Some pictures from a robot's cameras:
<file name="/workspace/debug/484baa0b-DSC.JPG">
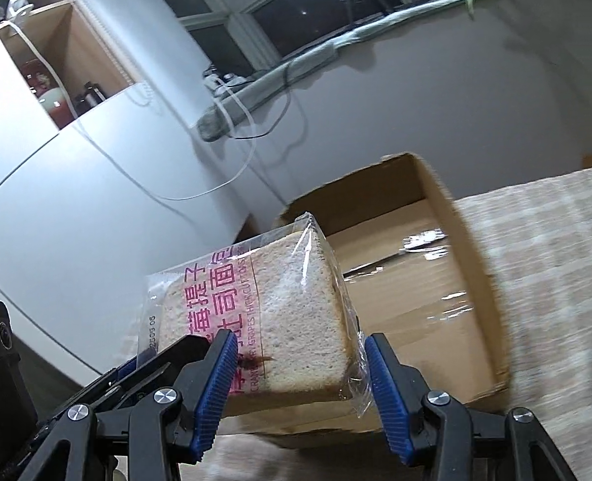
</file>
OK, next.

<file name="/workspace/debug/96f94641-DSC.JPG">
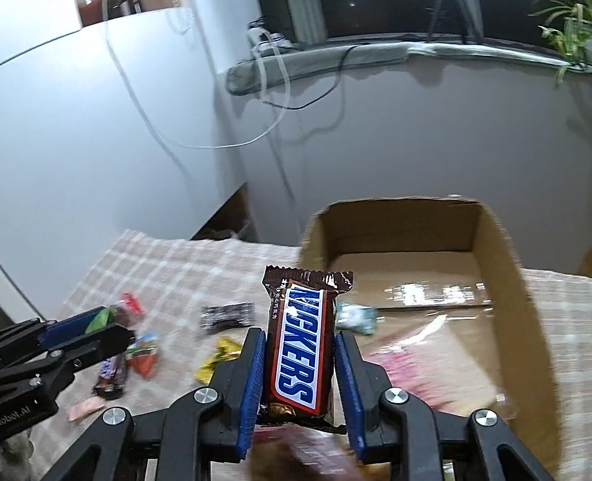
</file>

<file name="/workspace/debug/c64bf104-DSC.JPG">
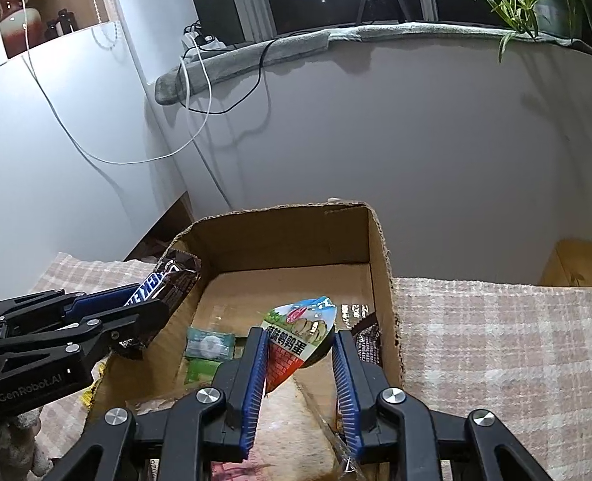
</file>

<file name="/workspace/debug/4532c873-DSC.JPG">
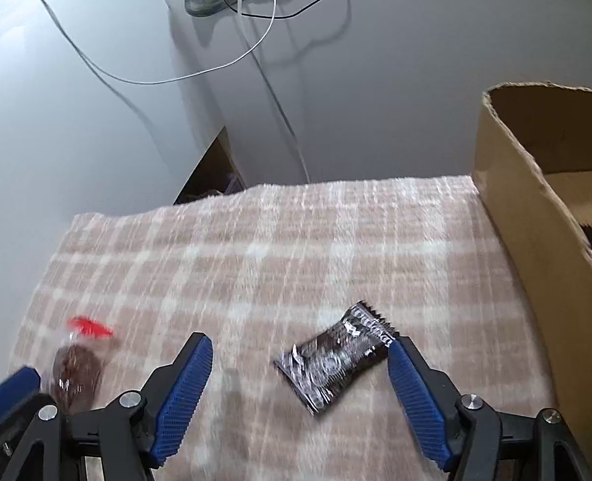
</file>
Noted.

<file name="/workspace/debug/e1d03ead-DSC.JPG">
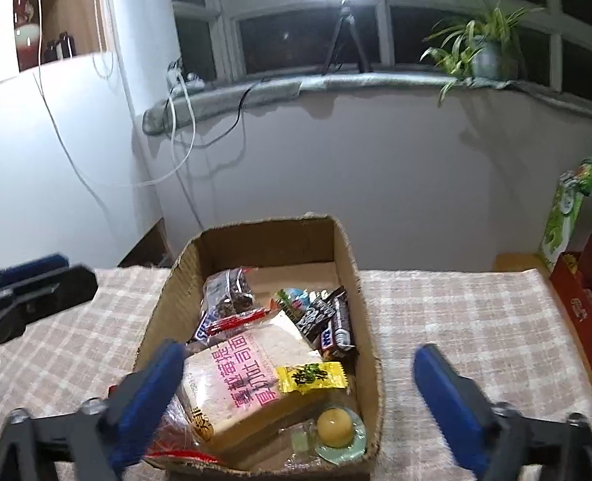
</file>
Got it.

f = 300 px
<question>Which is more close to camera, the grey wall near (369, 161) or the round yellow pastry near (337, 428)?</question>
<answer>The round yellow pastry.</answer>
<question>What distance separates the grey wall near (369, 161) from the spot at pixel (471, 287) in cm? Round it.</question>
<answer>42 centimeters.</answer>
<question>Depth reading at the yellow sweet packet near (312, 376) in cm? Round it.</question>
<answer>19 centimeters.</answer>
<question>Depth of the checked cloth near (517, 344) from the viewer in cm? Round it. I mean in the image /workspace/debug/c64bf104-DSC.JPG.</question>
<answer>16 centimeters.</answer>
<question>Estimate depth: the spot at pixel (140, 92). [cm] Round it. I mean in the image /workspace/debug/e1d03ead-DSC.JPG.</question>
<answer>68 centimeters.</answer>
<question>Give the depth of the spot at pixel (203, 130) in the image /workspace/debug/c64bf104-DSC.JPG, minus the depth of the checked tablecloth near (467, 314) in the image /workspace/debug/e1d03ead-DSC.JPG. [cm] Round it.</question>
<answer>38 centimeters.</answer>
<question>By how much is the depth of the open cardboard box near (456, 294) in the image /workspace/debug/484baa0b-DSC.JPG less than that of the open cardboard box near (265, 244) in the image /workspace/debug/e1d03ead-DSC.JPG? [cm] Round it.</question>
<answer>13 centimeters.</answer>
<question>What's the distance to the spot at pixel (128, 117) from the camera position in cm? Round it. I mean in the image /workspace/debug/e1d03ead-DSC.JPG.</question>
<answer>66 centimeters.</answer>
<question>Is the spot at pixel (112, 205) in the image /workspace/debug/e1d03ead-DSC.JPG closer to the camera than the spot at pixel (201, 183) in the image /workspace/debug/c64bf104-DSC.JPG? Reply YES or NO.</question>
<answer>YES.</answer>
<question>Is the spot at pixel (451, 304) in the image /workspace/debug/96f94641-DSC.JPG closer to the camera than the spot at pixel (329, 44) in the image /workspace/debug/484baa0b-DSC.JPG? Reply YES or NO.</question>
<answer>YES.</answer>
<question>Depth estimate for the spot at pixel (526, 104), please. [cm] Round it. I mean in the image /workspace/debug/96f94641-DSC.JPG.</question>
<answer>42 centimeters.</answer>
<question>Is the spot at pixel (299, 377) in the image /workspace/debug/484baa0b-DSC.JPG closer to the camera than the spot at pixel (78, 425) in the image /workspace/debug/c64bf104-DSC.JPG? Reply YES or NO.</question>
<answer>YES.</answer>
